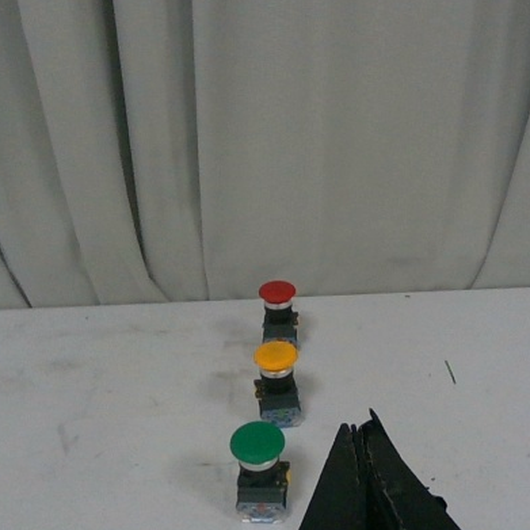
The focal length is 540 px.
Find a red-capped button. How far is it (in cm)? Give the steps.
Location: (278, 292)
Opposite edges: (259, 292), (294, 292)
Size in the image = 294 - 259 = 35 px
Actual size ≈ 3.6 cm
Distance from the camera = focal length · actual size / size in the image = 540 · 3.6 / 35 = 55.5 cm
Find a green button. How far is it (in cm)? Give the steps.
Location: (256, 442)
Opposite edges: (231, 443), (283, 443)
Size in the image = 283 - 231 = 52 px
Actual size ≈ 3.6 cm
Distance from the camera = focal length · actual size / size in the image = 540 · 3.6 / 52 = 37.4 cm
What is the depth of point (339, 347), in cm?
58.9
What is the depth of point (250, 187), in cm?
58.0
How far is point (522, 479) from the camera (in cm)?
43.2
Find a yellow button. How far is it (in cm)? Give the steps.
Location: (274, 357)
Opposite edges: (254, 355), (297, 355)
Size in the image = 297 - 254 = 43 px
Actual size ≈ 3.7 cm
Distance from the camera = focal length · actual size / size in the image = 540 · 3.7 / 43 = 46.5 cm
